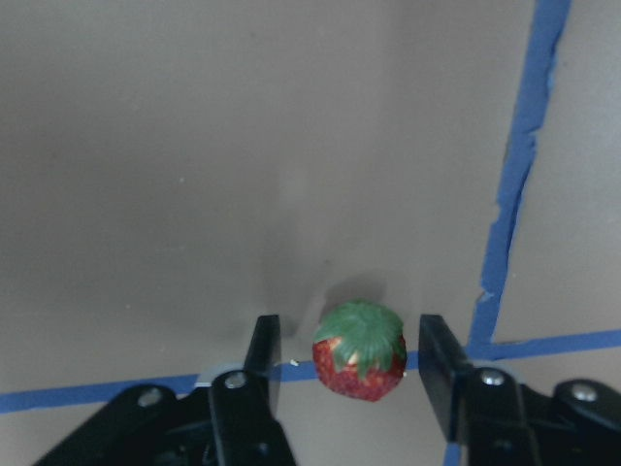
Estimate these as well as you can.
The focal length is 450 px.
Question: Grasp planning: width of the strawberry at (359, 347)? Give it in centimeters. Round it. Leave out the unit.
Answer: 3

